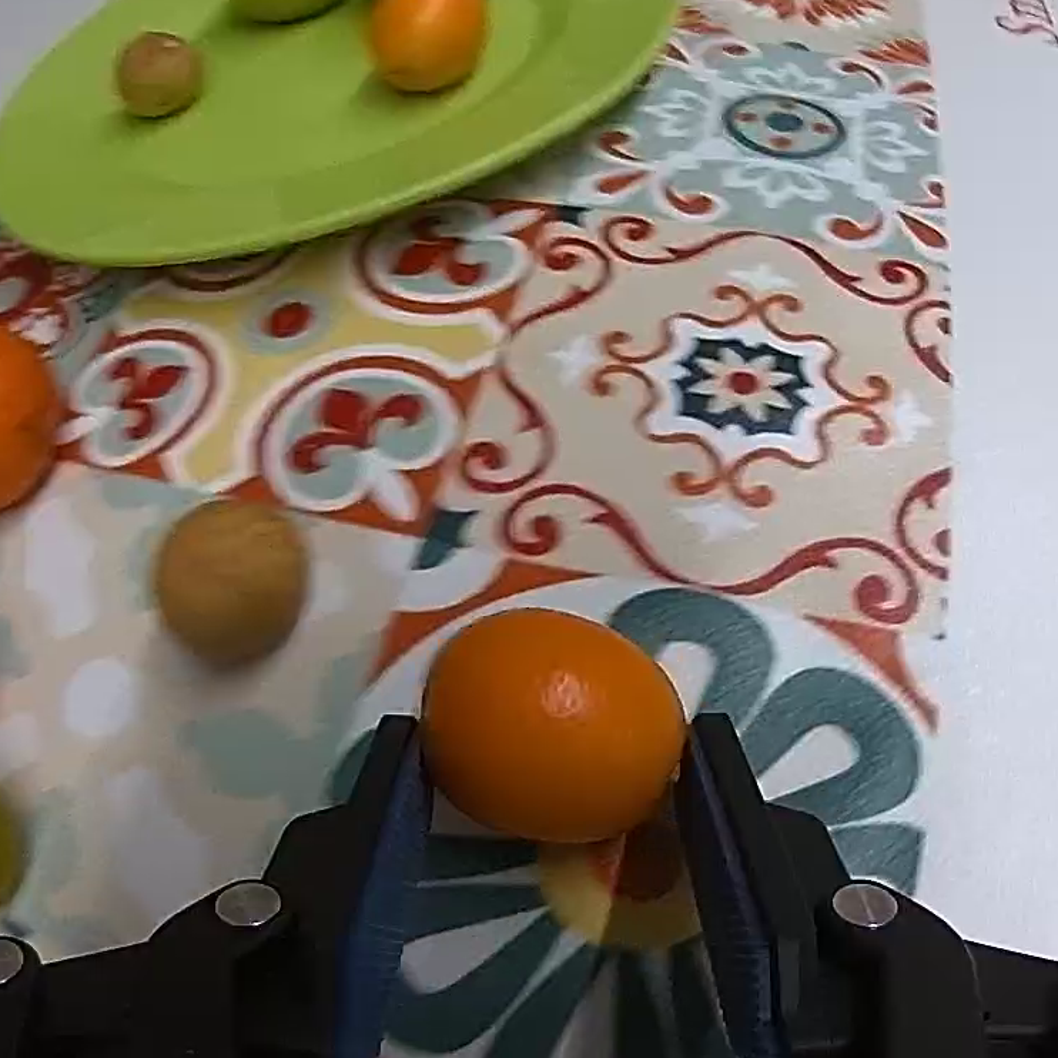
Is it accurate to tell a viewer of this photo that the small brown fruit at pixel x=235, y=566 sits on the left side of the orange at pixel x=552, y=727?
yes
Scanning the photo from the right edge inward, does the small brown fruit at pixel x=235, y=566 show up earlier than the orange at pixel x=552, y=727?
no
